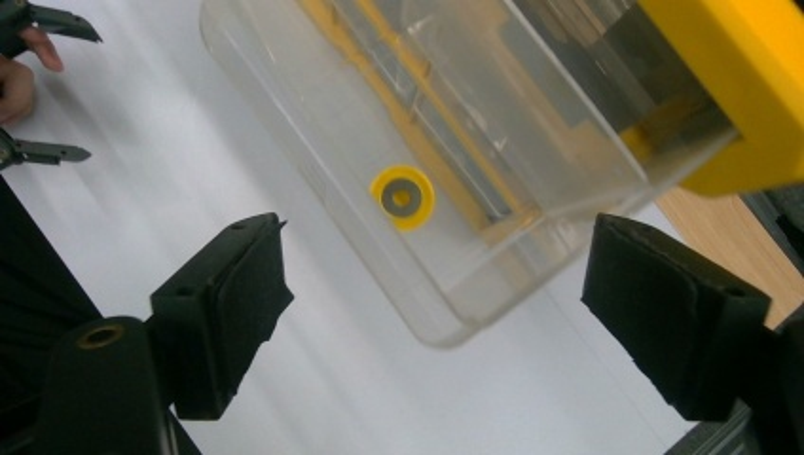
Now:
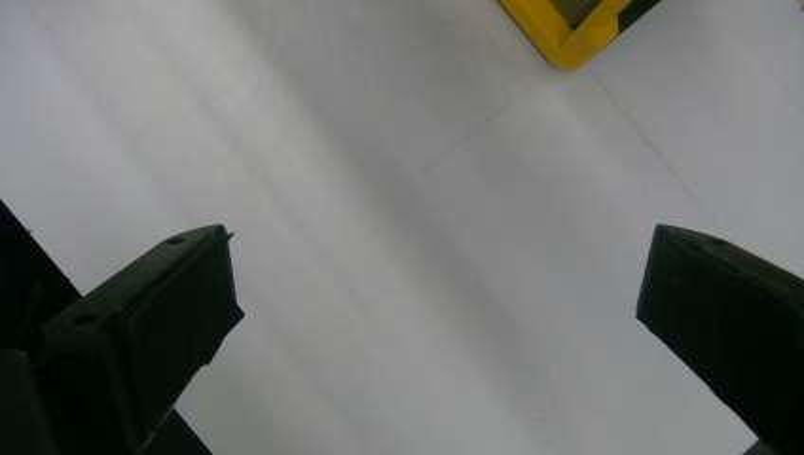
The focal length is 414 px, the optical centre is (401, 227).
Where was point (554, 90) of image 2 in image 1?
[479, 249]
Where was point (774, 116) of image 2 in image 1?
hidden
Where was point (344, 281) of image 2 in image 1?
[330, 379]
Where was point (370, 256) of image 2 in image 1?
[349, 362]
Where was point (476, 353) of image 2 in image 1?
[419, 432]
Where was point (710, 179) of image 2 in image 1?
[584, 313]
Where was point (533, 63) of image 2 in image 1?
[465, 231]
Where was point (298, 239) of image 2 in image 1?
[301, 349]
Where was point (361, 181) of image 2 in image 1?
[345, 310]
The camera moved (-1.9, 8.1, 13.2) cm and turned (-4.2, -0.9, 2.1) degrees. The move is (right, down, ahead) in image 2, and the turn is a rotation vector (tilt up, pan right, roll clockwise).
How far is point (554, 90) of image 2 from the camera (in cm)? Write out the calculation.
Same point in image 1: (479, 249)
Lens distortion: small
Corrected for the turn = (479, 249) rotated by (4.2, 0.9, -2.1) degrees = (486, 216)
Disparity in y = 216 - 90 = 126 px
Pixels from centre = 216 - 227 = -11 px
Depth = (focal length * move down - pixels from centre * move ahead) / disparity = (414 * 8.1 - (-11) * 13.2) / 126 = (3353.4 - (-145.2)) / 126 = 3498.6 / 126 = 27.8 cm
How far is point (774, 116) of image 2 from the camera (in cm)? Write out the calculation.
Same point in image 1: hidden, so can't triangulate
Depth ≈ 28.4 cm
